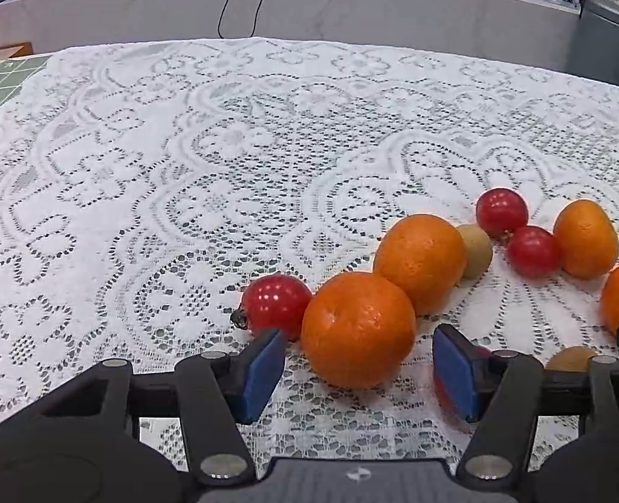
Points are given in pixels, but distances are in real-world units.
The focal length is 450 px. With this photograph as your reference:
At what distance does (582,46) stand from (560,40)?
0.414 feet

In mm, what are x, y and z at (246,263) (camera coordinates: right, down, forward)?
(-32, 6, 231)

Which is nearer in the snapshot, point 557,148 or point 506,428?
point 506,428

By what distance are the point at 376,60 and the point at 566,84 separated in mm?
226

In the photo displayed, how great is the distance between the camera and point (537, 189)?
0.938ft

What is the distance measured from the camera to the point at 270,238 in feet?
0.805

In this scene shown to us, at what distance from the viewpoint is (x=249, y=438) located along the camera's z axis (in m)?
0.167

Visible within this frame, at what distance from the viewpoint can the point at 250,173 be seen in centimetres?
28.9

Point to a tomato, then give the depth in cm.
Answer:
(275, 305), 18.5 cm

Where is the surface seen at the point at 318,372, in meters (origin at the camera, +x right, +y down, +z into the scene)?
(0.003, 0.047, 0.172)

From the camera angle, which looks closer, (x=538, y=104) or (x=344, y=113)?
(x=344, y=113)

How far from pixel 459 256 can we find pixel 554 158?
0.192m

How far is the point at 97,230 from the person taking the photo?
0.247m

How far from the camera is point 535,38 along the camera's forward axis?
51.86 inches

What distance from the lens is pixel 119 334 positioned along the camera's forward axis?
19.9 cm

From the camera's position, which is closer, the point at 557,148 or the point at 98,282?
the point at 98,282

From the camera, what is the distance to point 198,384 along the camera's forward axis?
92mm

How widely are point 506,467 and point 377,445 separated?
11.4 centimetres

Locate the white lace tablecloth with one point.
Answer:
(114, 163)
